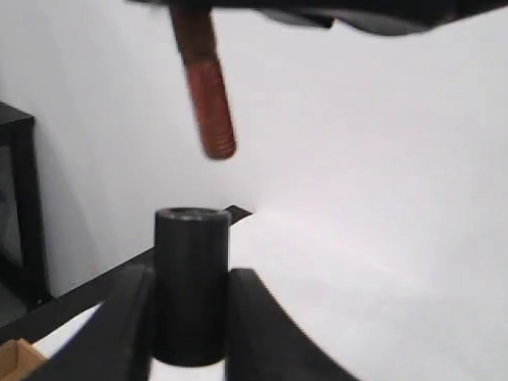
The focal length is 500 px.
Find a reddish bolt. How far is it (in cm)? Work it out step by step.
Location: (205, 99)
Edges: (189, 9), (219, 159)
Size in the image = sqrt((219 - 189)^2 + (159 - 9)^2) = 153 px
Actual size: about 3.6 cm
Distance = focal length * actual size / size in the image = 500 * 3.6 / 153 = 11.8 cm
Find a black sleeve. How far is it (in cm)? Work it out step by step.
Location: (192, 283)
Edges: (187, 367), (193, 208)
Size in the image = sqrt((193 - 187)^2 + (367 - 208)^2) = 159 px
Actual size: about 3.4 cm
Distance = focal length * actual size / size in the image = 500 * 3.4 / 159 = 10.7 cm
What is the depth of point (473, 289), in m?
0.738
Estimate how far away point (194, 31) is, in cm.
11.4
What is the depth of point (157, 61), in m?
1.037
